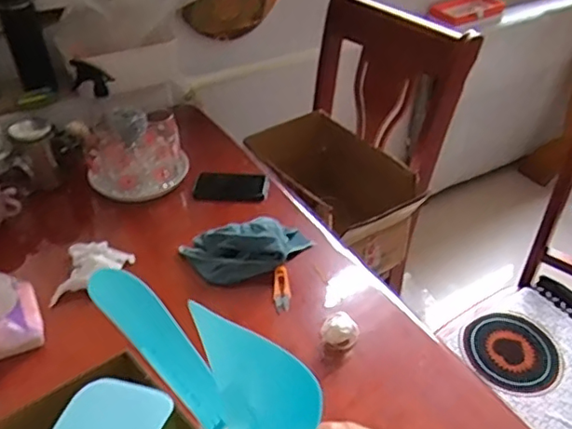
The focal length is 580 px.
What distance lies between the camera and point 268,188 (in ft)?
3.67

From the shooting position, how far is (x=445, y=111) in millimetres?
1202

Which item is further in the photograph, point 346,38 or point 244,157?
point 346,38

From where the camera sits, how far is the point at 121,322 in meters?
0.46

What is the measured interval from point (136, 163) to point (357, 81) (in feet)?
1.89

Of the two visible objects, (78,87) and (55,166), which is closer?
(55,166)

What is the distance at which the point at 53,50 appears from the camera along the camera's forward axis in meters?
1.21

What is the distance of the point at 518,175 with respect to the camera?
2.33m

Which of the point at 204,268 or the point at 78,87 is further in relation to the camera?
the point at 78,87

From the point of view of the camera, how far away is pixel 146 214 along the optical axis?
1.10 metres

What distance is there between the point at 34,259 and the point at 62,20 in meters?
0.50

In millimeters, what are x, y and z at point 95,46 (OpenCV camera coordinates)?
(-397, -349, 1231)

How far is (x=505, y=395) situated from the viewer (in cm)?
104.5

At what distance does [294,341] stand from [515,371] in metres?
0.52

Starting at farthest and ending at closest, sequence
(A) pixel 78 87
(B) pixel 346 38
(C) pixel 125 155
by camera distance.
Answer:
(B) pixel 346 38, (A) pixel 78 87, (C) pixel 125 155

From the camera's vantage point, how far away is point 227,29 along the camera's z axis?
57.03 inches

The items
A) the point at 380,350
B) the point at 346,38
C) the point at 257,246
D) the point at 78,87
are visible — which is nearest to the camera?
the point at 380,350

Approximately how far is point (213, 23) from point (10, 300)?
88.1 centimetres

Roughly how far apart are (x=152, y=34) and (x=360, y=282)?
701mm

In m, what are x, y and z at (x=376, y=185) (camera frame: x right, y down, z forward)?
(0.200, -0.063, 1.269)

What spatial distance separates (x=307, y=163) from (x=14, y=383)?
0.81 m

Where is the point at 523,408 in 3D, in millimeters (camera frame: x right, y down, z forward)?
(431, 353, 1023)

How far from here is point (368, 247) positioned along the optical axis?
1.22 m
